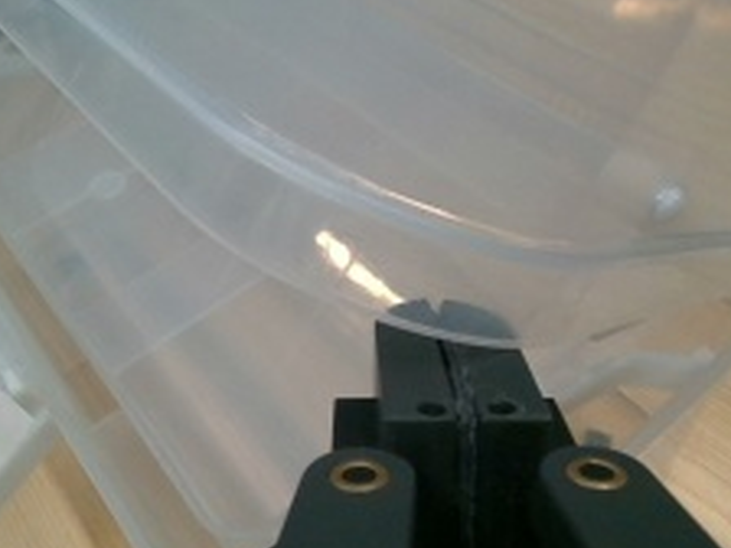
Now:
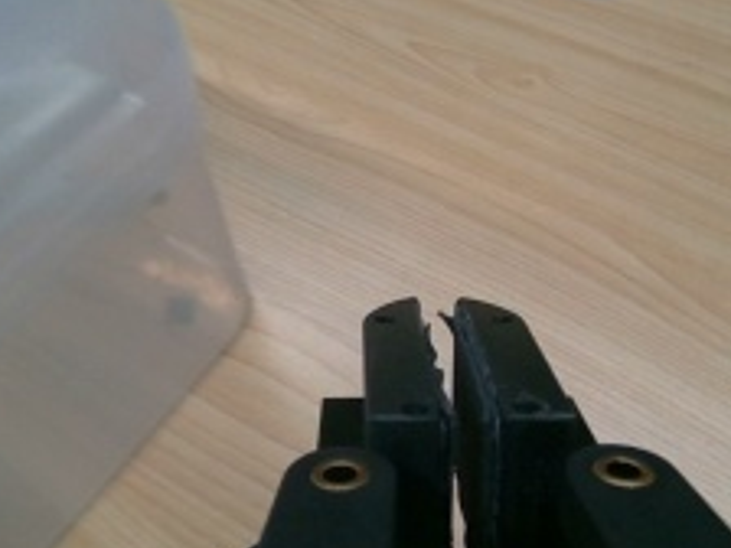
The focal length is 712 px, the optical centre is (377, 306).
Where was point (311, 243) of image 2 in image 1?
[726, 405]
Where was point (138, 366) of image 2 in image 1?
hidden
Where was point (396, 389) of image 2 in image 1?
on the gripper
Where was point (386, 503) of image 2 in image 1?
on the gripper
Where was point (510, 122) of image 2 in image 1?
out of view
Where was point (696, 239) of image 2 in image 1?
out of view
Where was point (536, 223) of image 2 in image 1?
out of view
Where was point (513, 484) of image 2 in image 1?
on the gripper
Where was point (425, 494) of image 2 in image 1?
on the gripper
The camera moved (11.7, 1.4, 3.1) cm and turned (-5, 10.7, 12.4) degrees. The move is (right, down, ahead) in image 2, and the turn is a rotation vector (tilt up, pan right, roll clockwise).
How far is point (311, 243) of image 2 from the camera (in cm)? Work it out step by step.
Match in image 1: (726, 405)
Lens distortion: small
With the camera's turn undone = (726, 405) rotated by (5, -10.7, -12.4) degrees = (579, 280)
Disparity in x = 579 - 311 = 268 px
Pixels from centre = 579 - 377 = 202 px
Depth = (focal length × move right - pixels from centre × move ahead) / disparity = (712 × 11.7 - 202 × 3.1) / 268 = (8330.4 - 626.2) / 268 = 7704.2 / 268 = 28.7 cm
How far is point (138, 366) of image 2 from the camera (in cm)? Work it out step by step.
Match in image 1: hidden, so can't triangulate
Depth ≈ 22.2 cm
